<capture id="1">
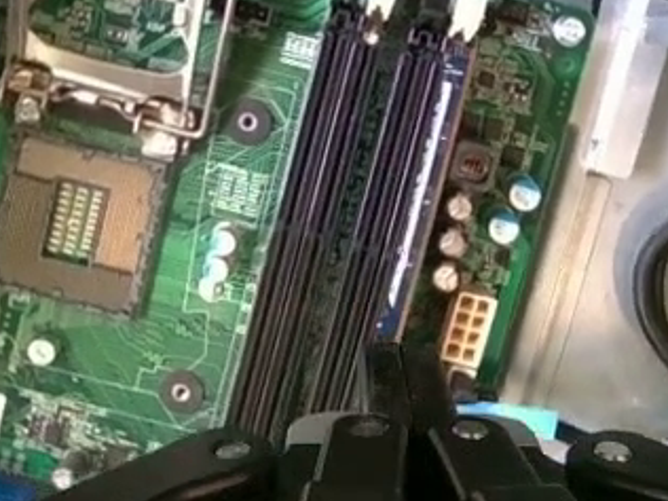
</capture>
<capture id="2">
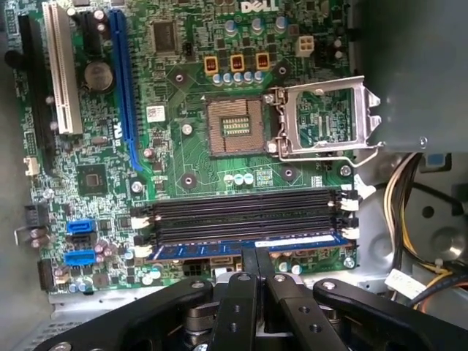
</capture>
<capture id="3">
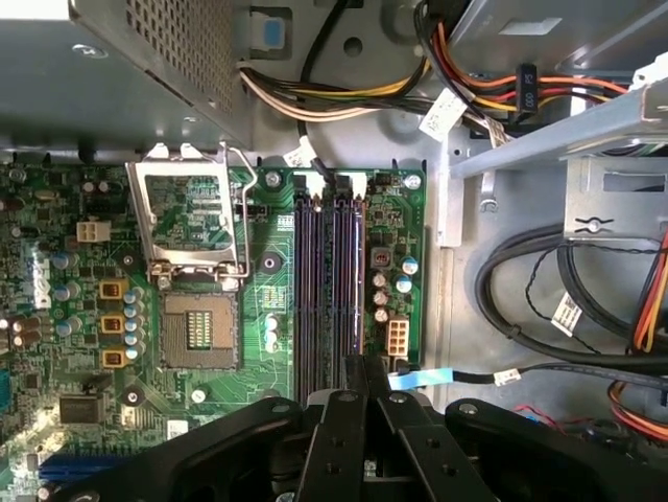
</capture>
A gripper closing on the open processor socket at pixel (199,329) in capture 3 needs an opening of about 1.6 inches.
